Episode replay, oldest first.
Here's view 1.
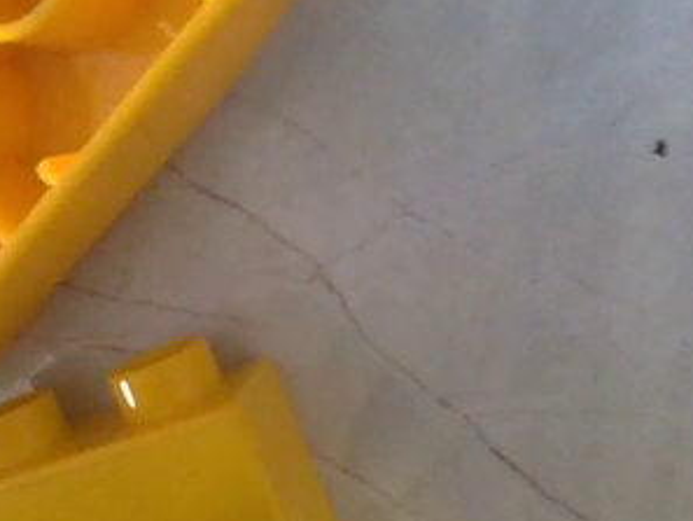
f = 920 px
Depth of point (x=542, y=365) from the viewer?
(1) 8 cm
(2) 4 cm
(1)
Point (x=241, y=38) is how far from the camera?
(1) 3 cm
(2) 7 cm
(2)
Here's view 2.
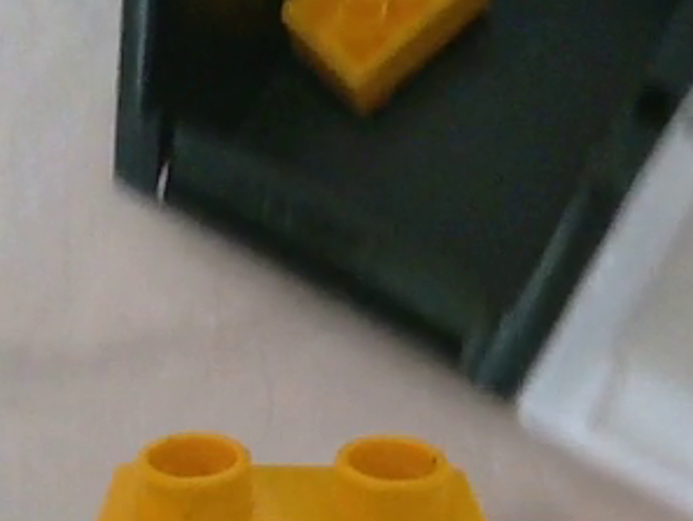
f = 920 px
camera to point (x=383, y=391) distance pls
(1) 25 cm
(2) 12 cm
(1)
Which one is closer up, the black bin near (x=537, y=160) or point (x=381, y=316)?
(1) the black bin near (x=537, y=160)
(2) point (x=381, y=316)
(2)
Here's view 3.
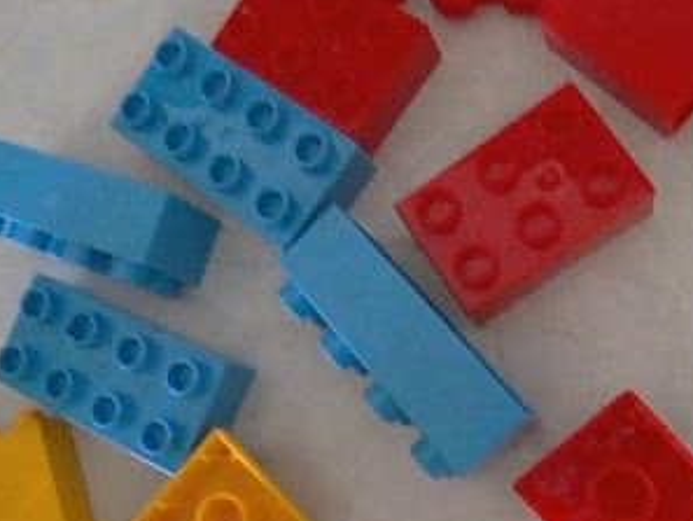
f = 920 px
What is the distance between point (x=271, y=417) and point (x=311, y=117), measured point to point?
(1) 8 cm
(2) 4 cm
(1)
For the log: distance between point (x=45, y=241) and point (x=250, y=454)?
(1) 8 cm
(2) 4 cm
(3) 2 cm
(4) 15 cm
(1)
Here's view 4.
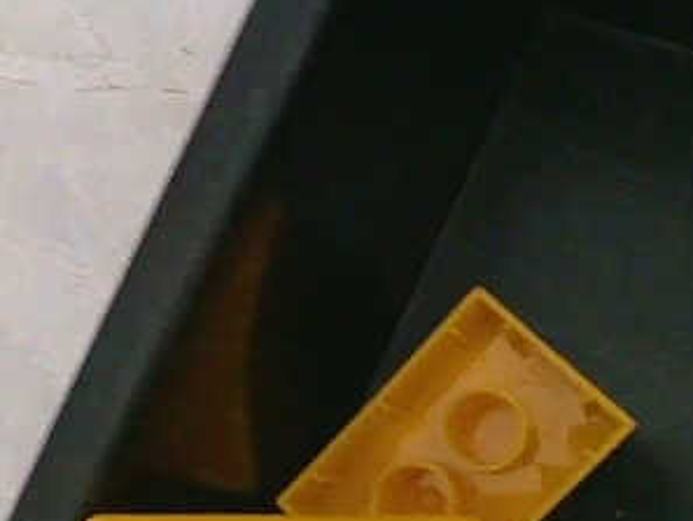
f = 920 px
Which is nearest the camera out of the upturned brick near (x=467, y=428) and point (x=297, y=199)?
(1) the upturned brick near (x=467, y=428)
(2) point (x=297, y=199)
(2)
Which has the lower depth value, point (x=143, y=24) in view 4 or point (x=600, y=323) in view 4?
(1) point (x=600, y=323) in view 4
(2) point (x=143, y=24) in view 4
(1)
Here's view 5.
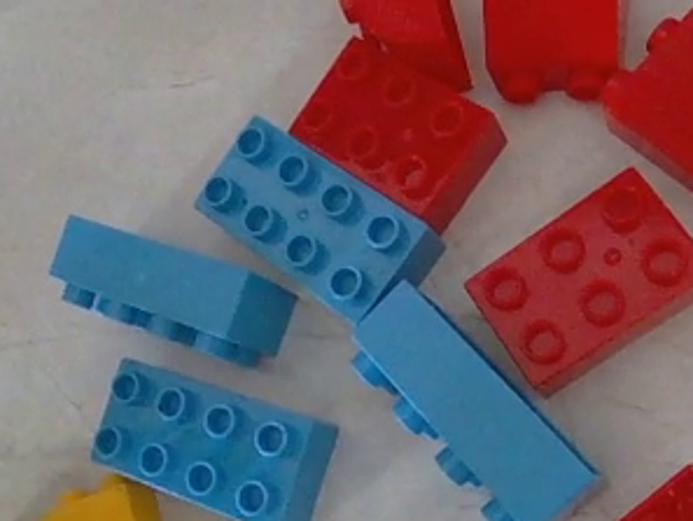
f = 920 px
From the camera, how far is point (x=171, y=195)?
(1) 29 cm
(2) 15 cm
(1)
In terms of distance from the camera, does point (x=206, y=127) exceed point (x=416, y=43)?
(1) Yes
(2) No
(1)
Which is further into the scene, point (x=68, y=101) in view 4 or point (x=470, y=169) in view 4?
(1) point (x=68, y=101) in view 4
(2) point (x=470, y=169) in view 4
(1)
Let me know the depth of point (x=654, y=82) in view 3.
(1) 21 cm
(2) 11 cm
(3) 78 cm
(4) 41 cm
(1)
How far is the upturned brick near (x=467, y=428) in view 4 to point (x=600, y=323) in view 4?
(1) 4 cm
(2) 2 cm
(1)
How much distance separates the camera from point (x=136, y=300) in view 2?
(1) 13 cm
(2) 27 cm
(2)
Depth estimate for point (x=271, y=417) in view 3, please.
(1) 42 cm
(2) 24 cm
(2)
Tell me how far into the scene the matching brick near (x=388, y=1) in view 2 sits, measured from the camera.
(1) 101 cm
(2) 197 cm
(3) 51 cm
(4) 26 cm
(4)
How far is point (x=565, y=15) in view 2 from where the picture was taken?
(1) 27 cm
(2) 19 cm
(1)
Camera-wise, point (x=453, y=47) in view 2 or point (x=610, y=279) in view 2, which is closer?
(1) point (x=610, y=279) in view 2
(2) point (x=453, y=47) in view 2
(1)
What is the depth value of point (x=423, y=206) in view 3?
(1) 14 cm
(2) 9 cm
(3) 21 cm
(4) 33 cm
(3)
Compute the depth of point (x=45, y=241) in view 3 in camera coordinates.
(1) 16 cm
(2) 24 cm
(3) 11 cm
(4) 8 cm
(2)
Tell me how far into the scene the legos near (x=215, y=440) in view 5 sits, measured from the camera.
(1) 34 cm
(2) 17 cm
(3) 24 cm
(3)
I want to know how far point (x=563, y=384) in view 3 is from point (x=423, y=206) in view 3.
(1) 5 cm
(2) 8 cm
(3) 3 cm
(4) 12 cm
(1)
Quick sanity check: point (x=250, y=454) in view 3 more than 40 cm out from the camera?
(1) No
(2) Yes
(1)
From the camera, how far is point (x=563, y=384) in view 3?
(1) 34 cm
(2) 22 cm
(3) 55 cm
(2)
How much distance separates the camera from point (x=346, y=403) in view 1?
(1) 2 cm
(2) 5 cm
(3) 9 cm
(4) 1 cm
(3)
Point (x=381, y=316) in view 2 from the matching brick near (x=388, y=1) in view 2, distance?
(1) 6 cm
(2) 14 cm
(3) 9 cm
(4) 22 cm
(3)
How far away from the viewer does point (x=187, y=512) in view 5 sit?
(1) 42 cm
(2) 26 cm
(2)
